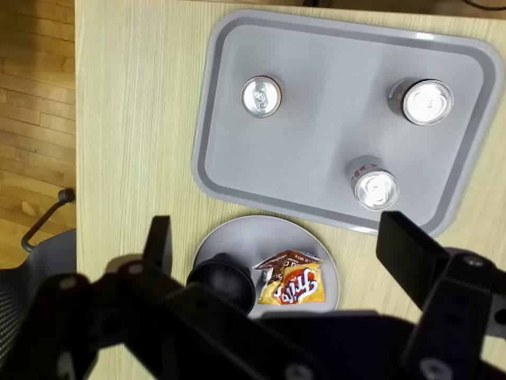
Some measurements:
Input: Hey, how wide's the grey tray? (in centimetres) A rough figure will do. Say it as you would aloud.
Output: forty-one centimetres
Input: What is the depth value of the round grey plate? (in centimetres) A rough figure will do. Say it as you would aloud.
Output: sixty-eight centimetres
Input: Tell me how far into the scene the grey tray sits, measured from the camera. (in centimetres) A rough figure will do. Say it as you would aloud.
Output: sixty-one centimetres
